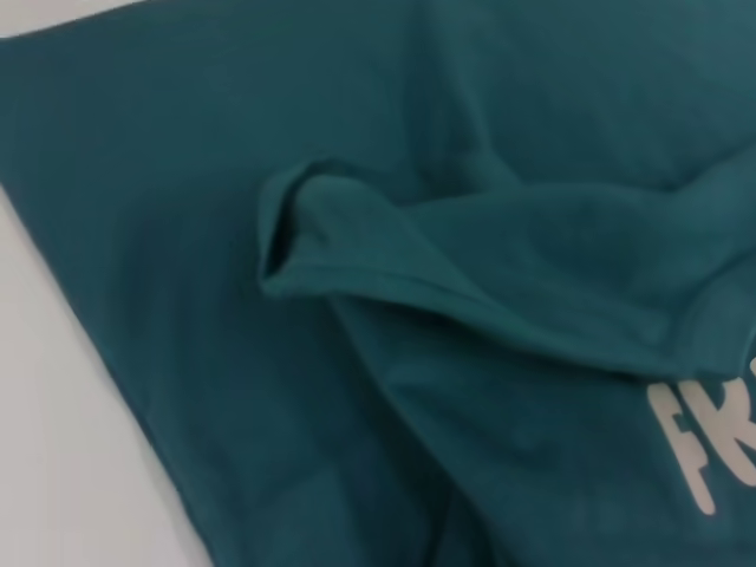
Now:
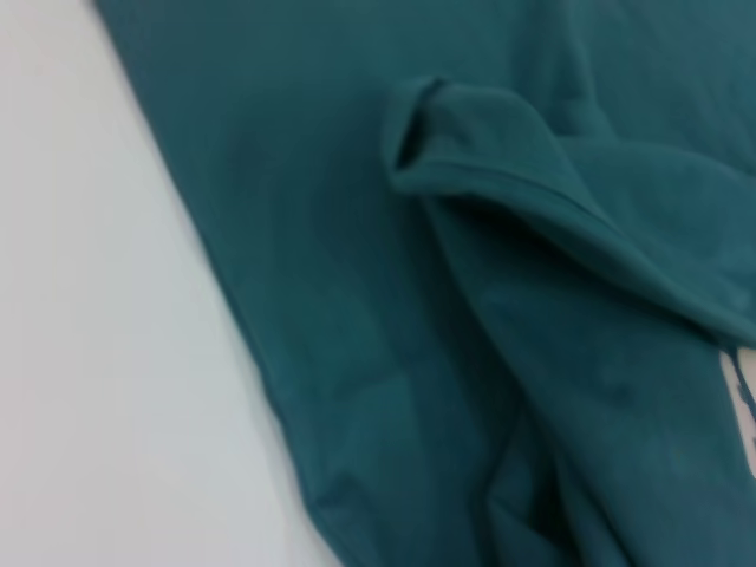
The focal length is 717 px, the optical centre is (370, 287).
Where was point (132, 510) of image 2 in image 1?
out of view
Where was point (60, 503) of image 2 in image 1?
out of view
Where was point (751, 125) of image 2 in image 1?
[671, 134]
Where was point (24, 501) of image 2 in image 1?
out of view
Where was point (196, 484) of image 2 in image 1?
out of view
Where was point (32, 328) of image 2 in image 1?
out of view
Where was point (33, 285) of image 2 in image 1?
out of view
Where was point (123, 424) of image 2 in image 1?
out of view
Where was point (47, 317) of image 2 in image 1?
out of view
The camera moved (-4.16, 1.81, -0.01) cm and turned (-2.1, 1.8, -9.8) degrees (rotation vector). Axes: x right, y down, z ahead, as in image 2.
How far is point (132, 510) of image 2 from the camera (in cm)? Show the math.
Same point in image 1: out of view, so can't triangulate
Depth by eye ≈ 20.3 cm
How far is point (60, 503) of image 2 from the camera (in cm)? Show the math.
Same point in image 1: out of view, so can't triangulate
Depth by eye ≈ 19.9 cm
